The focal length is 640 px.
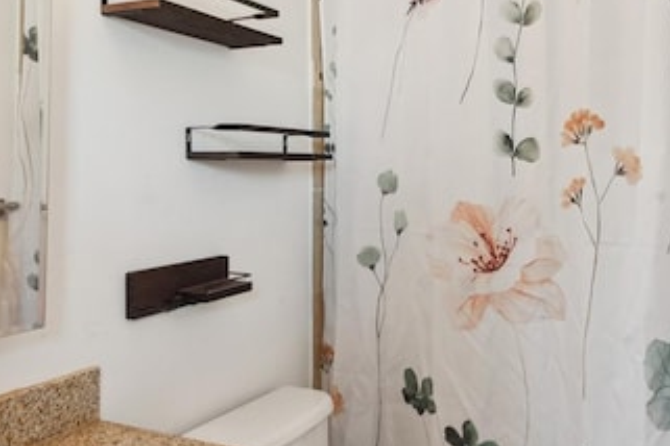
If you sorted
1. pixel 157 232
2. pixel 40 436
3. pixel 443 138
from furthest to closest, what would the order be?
1. pixel 443 138
2. pixel 157 232
3. pixel 40 436

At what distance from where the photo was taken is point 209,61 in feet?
5.04

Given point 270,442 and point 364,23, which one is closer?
point 270,442

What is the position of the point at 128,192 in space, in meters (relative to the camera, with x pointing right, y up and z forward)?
(-0.42, 0.07, 1.36)

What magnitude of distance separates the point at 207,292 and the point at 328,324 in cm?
60

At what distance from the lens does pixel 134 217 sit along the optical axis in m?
1.38

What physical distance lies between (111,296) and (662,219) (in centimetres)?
122

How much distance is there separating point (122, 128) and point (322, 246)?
79 cm

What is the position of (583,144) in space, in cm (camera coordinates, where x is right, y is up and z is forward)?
(61, 19, 151)

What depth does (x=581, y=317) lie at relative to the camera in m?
1.55

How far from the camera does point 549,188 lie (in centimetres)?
156

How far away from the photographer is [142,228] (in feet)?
4.58

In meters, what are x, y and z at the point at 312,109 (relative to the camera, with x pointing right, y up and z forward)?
(-0.06, 0.35, 1.92)

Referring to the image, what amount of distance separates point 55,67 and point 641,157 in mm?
1264

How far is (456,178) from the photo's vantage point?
1683 mm

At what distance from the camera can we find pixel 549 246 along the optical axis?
158 centimetres

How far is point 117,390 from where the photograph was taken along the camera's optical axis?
4.49ft

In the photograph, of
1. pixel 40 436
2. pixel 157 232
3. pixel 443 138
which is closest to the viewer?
pixel 40 436

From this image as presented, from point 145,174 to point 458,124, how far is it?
0.79m

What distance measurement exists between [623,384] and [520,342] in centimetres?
26

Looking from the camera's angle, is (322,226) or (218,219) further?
(322,226)

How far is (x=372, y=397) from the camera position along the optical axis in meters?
1.90
